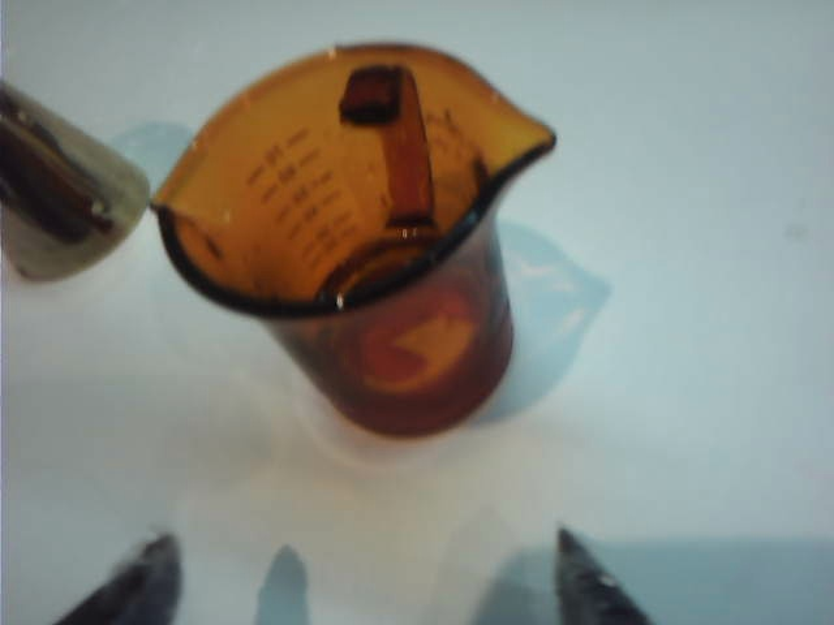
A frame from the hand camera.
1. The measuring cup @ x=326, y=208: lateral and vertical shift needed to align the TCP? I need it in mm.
left by 14 and up by 33
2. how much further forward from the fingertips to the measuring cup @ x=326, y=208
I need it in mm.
60
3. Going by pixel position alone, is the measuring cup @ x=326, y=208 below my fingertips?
no
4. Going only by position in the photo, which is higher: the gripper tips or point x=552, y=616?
the gripper tips
